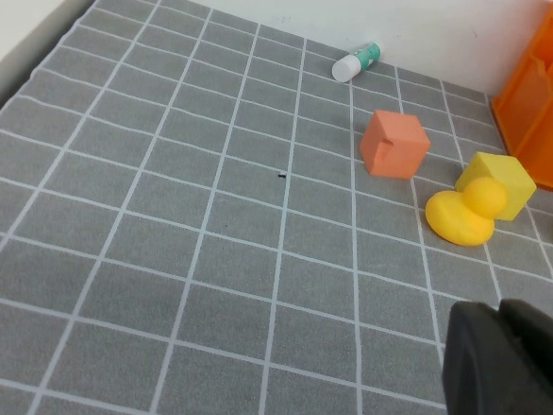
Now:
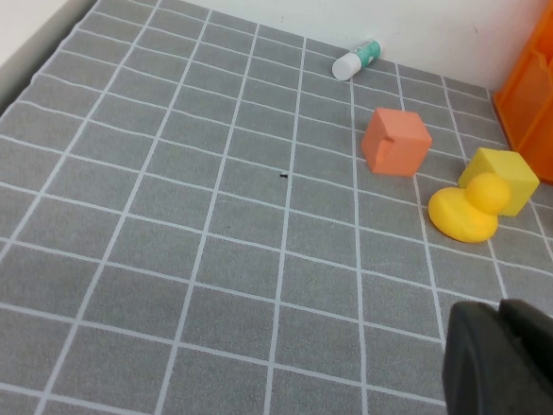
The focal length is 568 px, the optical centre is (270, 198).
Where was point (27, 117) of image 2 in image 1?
[26, 112]
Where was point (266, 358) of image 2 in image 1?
[262, 357]
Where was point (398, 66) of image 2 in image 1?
[397, 69]
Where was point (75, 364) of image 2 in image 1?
[71, 360]
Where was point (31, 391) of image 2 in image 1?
[26, 387]
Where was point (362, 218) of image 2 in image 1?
[360, 220]
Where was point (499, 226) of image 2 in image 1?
[495, 230]
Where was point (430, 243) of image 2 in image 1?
[427, 246]
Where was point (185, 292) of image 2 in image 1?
[182, 290]
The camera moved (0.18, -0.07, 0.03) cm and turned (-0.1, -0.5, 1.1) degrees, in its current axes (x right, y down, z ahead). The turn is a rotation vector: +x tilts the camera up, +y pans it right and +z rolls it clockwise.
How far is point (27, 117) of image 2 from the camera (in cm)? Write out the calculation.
Same point in image 1: (26, 112)
Lens distortion: small
Without the rotation = (26, 112) rotated by (0.1, 0.5, -1.1) degrees = (30, 116)
Shift in x = 30 - 27 = 3 px, too small to triangulate
Depth by eye ≈ 40.1 cm
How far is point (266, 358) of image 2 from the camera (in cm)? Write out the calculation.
Same point in image 1: (262, 357)
Lens distortion: small
Without the rotation = (262, 357) rotated by (0.1, 0.5, -1.1) degrees = (270, 356)
Shift in x = 270 - 266 = 4 px, too small to triangulate
Depth by eye ≈ 29.8 cm
